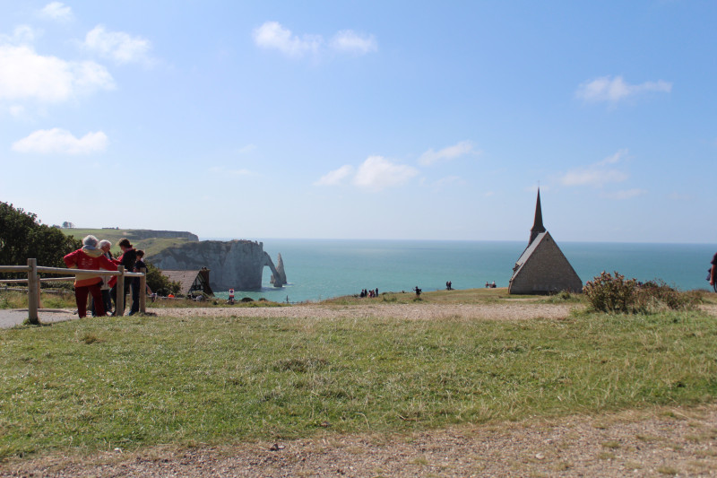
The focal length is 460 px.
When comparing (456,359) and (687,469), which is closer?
(687,469)

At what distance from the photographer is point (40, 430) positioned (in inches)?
159

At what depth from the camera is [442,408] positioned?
4781 millimetres

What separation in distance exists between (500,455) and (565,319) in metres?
8.07

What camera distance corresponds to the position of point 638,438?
4043 mm

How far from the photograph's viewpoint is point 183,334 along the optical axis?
8.36 meters

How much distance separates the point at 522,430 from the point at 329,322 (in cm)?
680

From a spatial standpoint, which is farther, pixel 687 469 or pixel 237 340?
pixel 237 340

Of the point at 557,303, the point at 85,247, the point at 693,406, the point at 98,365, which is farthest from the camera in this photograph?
the point at 557,303

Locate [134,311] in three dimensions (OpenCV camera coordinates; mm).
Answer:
(-5801, 1883, 11898)

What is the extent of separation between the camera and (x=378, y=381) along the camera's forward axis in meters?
5.66

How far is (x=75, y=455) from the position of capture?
367 centimetres

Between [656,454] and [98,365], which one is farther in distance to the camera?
[98,365]

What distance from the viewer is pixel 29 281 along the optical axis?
366 inches

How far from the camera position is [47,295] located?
691 inches

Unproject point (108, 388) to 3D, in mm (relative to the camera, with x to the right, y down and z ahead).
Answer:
(-2791, 1674, 5129)

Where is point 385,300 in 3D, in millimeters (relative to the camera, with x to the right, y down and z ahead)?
(1246, 2819, 20906)

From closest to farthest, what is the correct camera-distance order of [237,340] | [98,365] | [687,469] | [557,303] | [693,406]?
1. [687,469]
2. [693,406]
3. [98,365]
4. [237,340]
5. [557,303]

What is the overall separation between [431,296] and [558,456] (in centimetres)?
3265

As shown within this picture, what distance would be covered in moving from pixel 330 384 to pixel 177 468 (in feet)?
7.24

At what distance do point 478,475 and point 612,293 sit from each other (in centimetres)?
1021

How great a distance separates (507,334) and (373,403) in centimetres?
464

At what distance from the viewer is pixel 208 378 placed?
563cm
